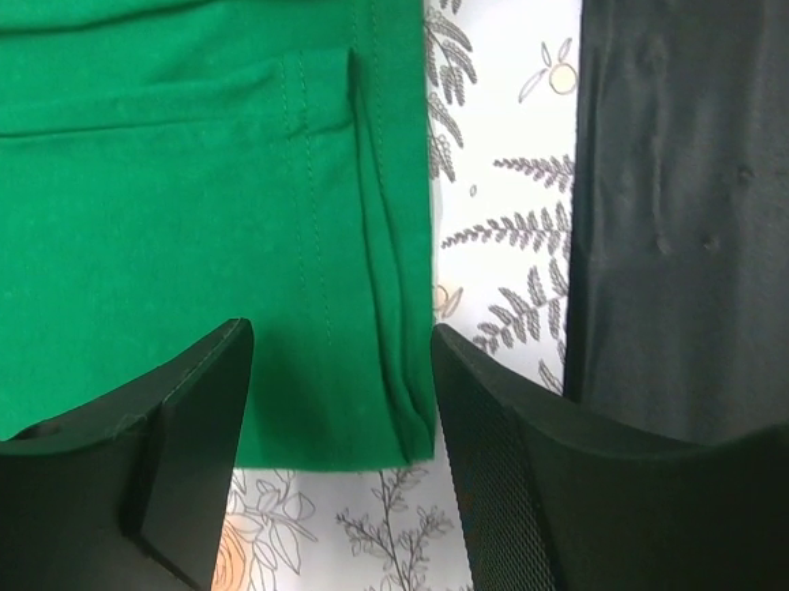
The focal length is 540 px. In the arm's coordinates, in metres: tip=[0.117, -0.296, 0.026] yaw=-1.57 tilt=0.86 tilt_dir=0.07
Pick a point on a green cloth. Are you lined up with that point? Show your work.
Green cloth: pixel (172, 127)
Where the gripper would land if lowered vertically: (340, 329)
Offset right in the image ≈ -0.050 m
Offset up in the image ≈ 0.061 m
Image right, in the arm's axes = (cos(yaw), sin(yaw)) = (cos(-1.57), sin(-1.57)) = (0.001, -1.000)
Image up, in the arm's axes = (-sin(yaw), cos(yaw)) = (1.000, 0.001)
Move = offset right × image right + offset up × image up = -0.050 × (0.001, -1.000) + 0.061 × (1.000, 0.001) = (0.061, 0.050) m
New position = tip + move = (0.117, -0.296) + (0.061, 0.050) = (0.178, -0.246) m
Distance to move = √(0.061² + 0.050²) = 0.079 m
Lined up (within 0.02 m)? 0.079 ≥ 0.02, so no
